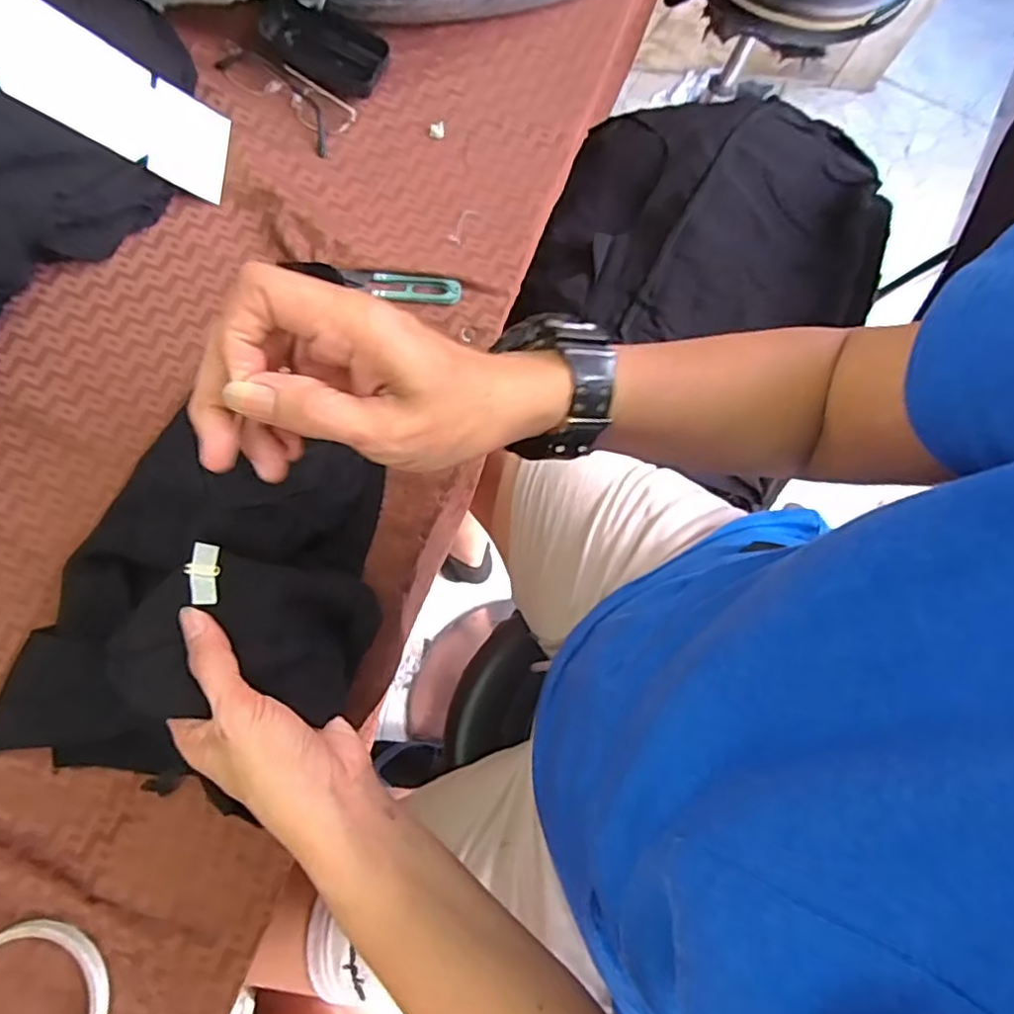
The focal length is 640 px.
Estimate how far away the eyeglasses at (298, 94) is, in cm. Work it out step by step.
Edges: (233, 46), (341, 135)
Actual size ≈ 11.8 cm
Size in the image = √((341 - 233)² + (135 - 46)²) = 140 px
Depth = focal length × actual size / size in the image = 640 × 11.8 / 140 = 53.9 cm
